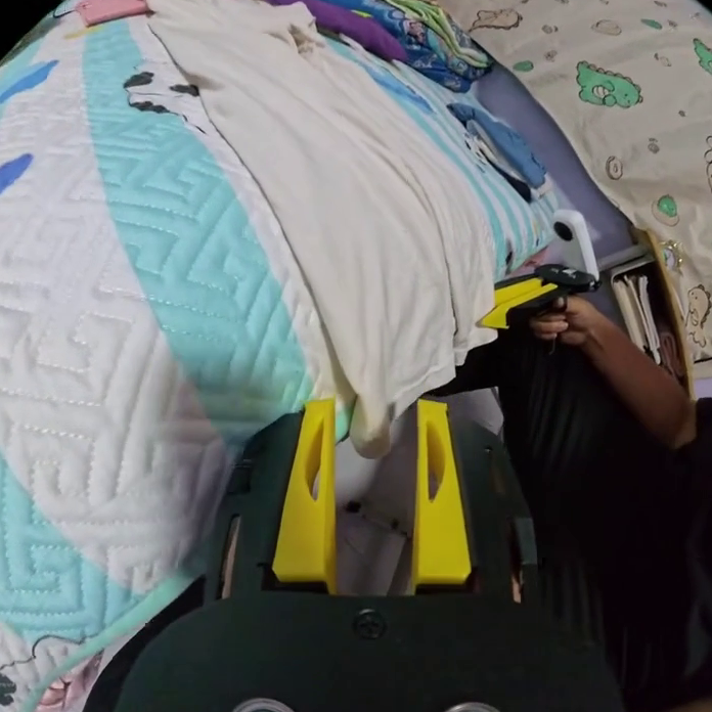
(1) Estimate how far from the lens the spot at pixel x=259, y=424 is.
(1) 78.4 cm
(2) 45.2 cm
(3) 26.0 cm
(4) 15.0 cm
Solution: (4) 15.0 cm
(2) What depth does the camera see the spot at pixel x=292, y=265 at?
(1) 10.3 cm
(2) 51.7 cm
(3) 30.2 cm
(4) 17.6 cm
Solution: (4) 17.6 cm
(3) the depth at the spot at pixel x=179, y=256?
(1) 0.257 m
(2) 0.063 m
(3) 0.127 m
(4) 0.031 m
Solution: (3) 0.127 m
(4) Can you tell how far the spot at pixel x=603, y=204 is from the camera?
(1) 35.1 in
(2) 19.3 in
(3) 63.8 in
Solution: (1) 35.1 in
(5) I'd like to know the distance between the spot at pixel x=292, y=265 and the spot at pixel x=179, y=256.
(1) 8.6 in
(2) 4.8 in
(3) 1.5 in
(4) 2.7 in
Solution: (4) 2.7 in
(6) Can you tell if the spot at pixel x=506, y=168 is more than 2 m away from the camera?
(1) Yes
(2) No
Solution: (2) No
